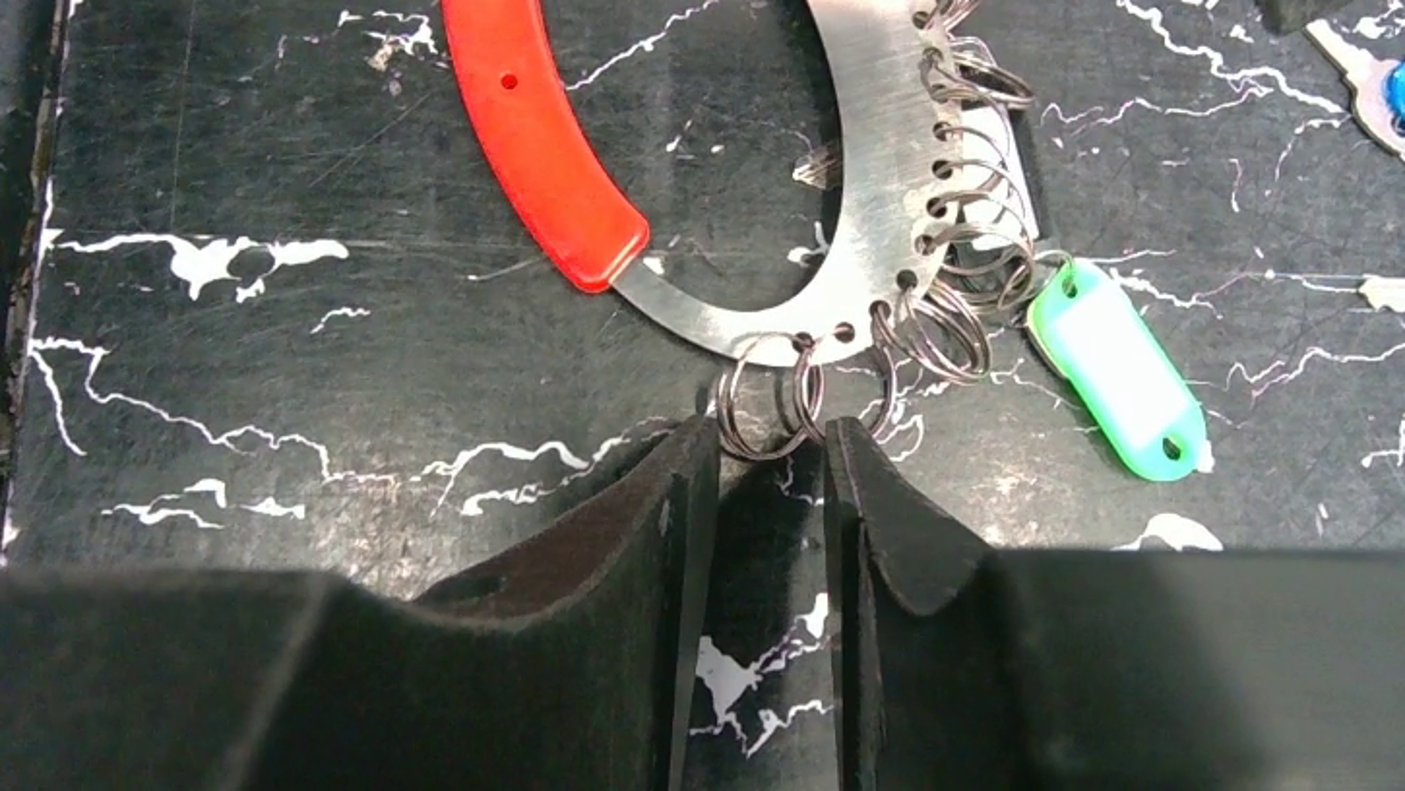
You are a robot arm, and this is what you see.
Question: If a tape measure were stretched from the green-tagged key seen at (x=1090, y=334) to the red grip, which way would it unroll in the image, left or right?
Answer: left

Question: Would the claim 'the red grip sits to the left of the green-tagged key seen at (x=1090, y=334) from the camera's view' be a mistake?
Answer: no

